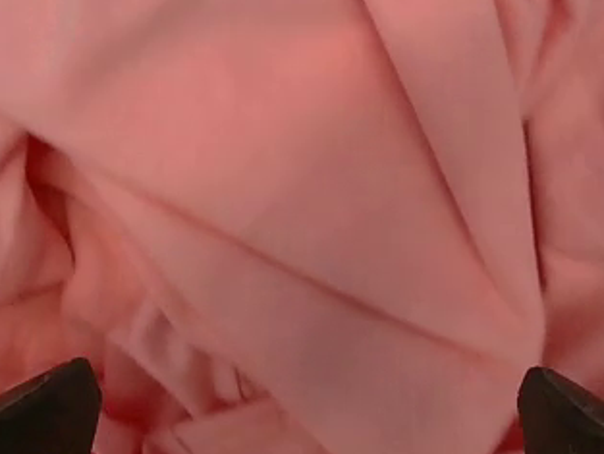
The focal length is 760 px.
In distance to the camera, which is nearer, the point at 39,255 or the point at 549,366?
the point at 549,366

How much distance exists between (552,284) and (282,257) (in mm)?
68

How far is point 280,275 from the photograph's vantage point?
188 millimetres

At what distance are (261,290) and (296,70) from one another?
0.179ft

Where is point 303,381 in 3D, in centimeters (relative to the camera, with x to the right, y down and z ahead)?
(0.1, 3.8, 18.5)

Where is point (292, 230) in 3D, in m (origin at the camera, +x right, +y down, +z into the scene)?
(-0.002, 0.001, 0.184)

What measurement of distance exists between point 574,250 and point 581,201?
0.012 metres

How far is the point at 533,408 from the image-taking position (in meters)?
0.141

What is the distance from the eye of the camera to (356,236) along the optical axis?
0.186 m

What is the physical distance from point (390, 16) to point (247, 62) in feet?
0.119

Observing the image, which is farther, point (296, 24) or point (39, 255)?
point (39, 255)

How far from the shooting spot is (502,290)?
0.183 m

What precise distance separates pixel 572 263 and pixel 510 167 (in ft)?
0.099

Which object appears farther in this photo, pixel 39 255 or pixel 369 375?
pixel 39 255

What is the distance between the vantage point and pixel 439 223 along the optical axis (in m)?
0.187

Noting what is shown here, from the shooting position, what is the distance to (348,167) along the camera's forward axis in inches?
7.40

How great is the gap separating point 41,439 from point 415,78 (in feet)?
0.366

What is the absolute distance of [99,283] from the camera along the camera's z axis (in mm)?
216

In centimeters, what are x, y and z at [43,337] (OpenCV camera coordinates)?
(-7.6, 3.3, 22.5)

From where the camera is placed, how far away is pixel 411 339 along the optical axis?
187 millimetres

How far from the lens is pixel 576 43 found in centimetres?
18.3
